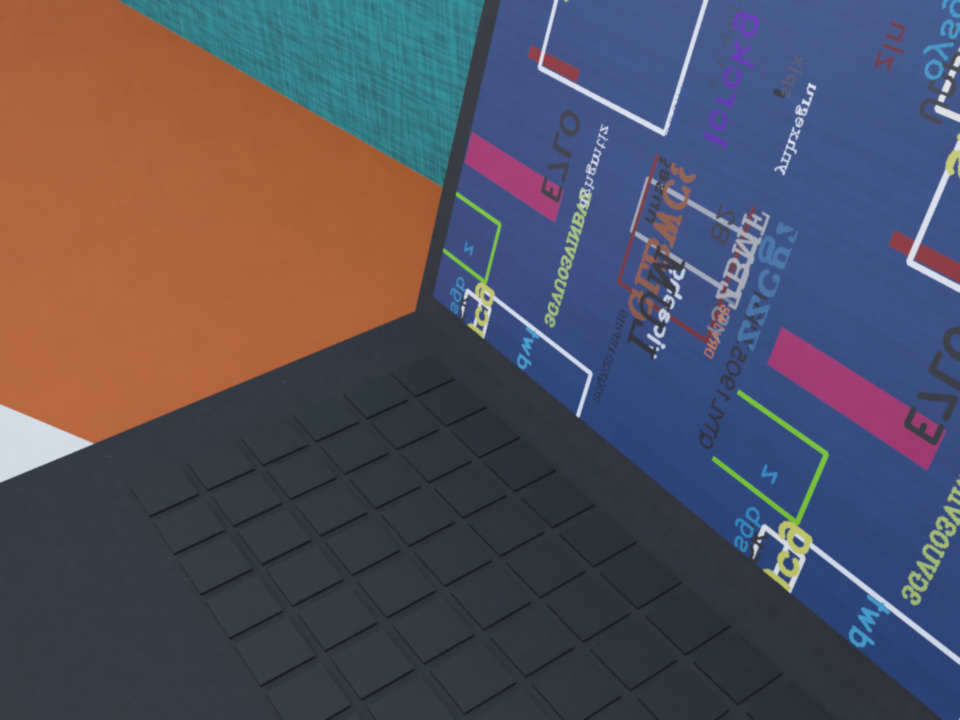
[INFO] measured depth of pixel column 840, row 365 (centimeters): 29
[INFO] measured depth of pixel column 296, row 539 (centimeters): 34
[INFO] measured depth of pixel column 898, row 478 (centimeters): 28
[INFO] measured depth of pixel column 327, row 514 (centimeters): 35
